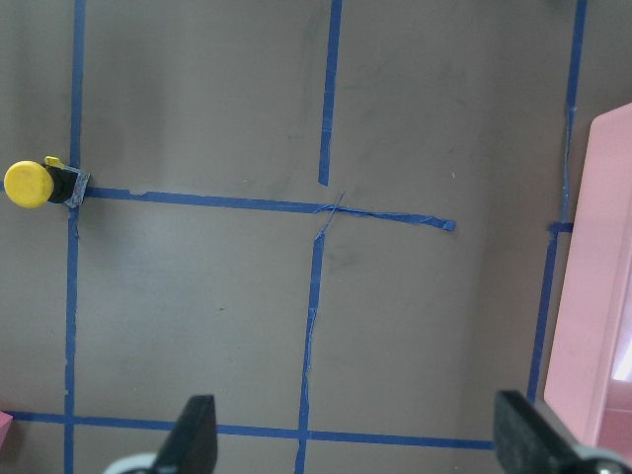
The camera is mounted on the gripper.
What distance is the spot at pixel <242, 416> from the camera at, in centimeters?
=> 47.5
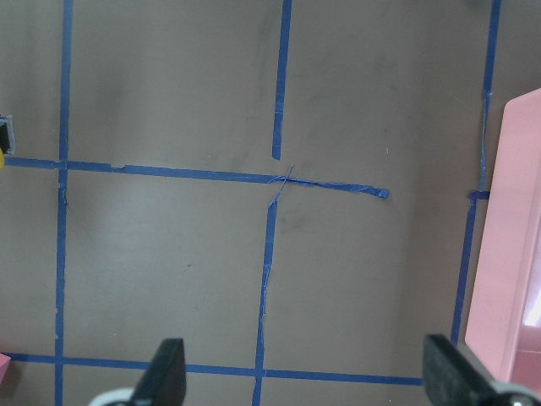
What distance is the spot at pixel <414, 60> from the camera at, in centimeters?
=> 44.4
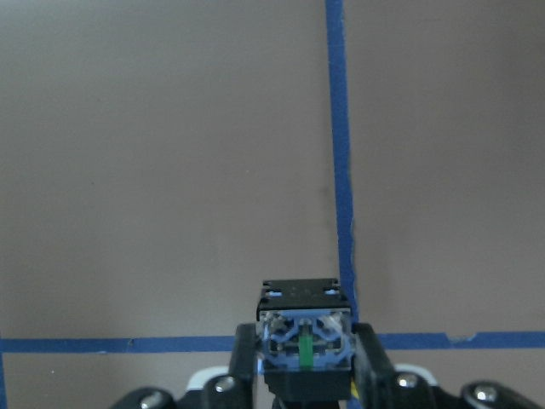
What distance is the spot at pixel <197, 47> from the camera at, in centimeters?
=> 23.8
